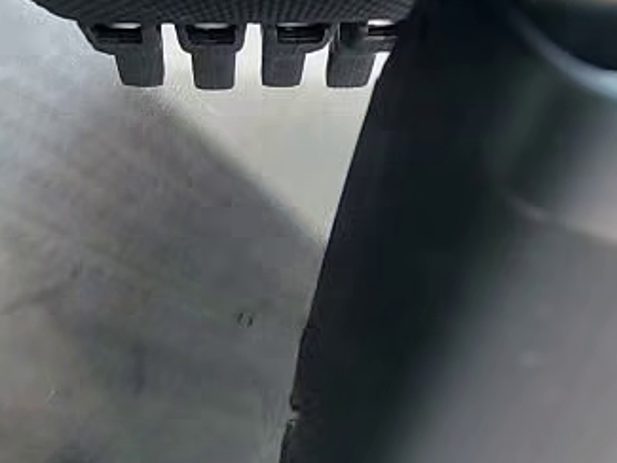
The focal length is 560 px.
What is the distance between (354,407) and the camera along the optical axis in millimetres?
70

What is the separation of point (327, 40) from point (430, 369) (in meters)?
0.072

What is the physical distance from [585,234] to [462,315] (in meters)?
0.013

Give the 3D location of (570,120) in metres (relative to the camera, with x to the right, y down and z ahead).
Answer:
(0.021, -0.009, 0.049)

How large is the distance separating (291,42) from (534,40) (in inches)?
2.67

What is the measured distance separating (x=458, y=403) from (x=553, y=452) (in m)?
0.011

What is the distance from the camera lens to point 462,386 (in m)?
0.061

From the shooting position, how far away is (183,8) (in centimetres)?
7.0

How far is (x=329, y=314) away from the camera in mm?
74

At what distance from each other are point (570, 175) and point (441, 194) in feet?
0.035

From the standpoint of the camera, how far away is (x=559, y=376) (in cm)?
6.0

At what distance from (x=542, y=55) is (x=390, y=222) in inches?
0.85

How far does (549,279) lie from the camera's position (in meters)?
0.055

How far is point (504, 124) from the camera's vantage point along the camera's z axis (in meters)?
0.052

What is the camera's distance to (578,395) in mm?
61

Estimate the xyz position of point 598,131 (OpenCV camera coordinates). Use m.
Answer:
(0.023, -0.008, 0.049)

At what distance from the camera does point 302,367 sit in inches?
3.18

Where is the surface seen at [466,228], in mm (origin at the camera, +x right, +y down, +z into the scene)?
(14, 0, 56)
